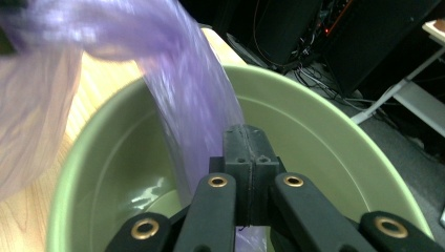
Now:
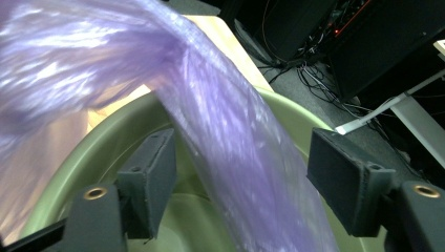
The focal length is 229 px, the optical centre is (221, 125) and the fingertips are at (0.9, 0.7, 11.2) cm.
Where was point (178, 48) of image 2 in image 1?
[179, 44]
